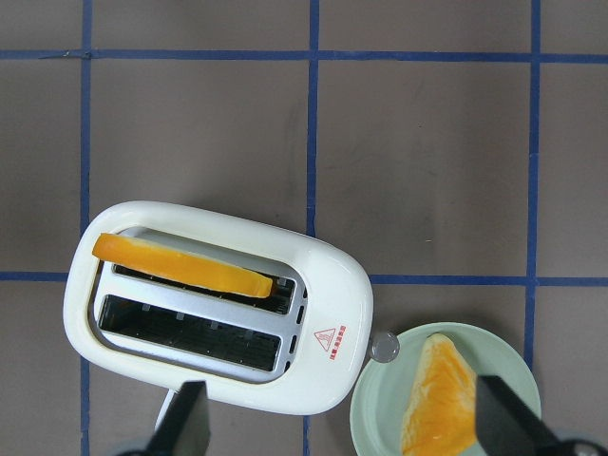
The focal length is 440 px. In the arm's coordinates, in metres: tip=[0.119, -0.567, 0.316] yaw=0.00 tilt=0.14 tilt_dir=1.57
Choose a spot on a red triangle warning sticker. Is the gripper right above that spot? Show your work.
Red triangle warning sticker: pixel (324, 336)
Where the gripper would land: (323, 316)
Offset right in the picture ~ 0.000 m
Offset up in the picture ~ -0.014 m
Picture right, in the arm's axes = (cos(yaw), sin(yaw)) = (cos(0.00), sin(0.00)) = (1.000, 0.000)
Picture up, in the arm's axes = (-sin(yaw), cos(yaw)) = (0.000, 1.000)
Move = offset right * picture right + offset up * picture up = 0.000 * (1.000, 0.000) + (-0.014) * (0.000, 1.000) = (0.000, -0.014) m
New position = tip + move = (0.119, -0.567) + (0.000, -0.014) = (0.119, -0.581) m
Distance to move = sqrt(0.000**2 + (-0.014)**2) = 0.014 m
Lined up (within 0.02 m)? 0.014 < 0.02, so yes
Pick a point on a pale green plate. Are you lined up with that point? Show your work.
Pale green plate: pixel (381, 394)
Where the gripper would land: (323, 316)
Offset right in the picture ~ 0.066 m
Offset up in the picture ~ -0.114 m
Picture right, in the arm's axes = (cos(yaw), sin(yaw)) = (cos(0.00), sin(0.00)) = (1.000, 0.000)
Picture up, in the arm's axes = (-sin(yaw), cos(yaw)) = (0.000, 1.000)
Move = offset right * picture right + offset up * picture up = 0.066 * (1.000, 0.000) + (-0.114) * (0.000, 1.000) = (0.066, -0.114) m
New position = tip + move = (0.119, -0.567) + (0.066, -0.114) = (0.185, -0.681) m
Distance to move = sqrt(0.066**2 + (-0.114)**2) = 0.132 m
Lined up (within 0.02 m)? 0.132 >= 0.02, so no
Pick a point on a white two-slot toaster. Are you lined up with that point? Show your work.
White two-slot toaster: pixel (283, 351)
Where the gripper would land: (323, 316)
Offset right in the picture ~ -0.030 m
Offset up in the picture ~ -0.026 m
Picture right, in the arm's axes = (cos(yaw), sin(yaw)) = (cos(0.00), sin(0.00)) = (1.000, 0.000)
Picture up, in the arm's axes = (-sin(yaw), cos(yaw)) = (0.000, 1.000)
Move = offset right * picture right + offset up * picture up = -0.030 * (1.000, 0.000) + (-0.026) * (0.000, 1.000) = (-0.030, -0.026) m
New position = tip + move = (0.119, -0.567) + (-0.030, -0.026) = (0.089, -0.593) m
Distance to move = sqrt((-0.030)**2 + (-0.026)**2) = 0.040 m
Lined up (within 0.02 m)? 0.040 >= 0.02, so no
